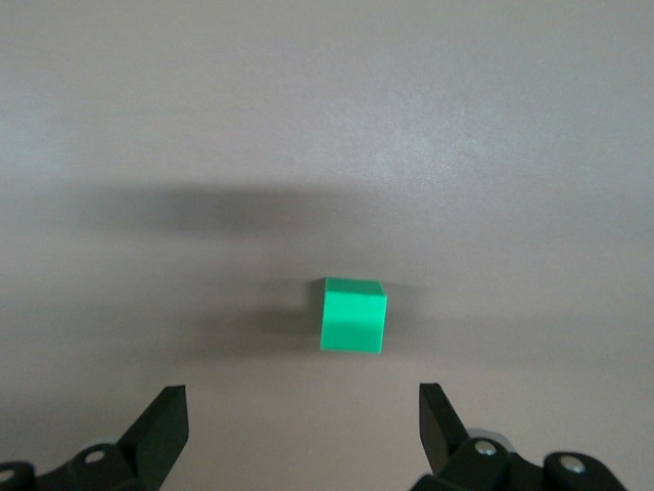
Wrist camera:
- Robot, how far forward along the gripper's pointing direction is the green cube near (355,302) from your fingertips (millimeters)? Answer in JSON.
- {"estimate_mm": 62}
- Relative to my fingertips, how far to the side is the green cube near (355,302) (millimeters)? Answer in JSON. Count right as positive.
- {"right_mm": 26}
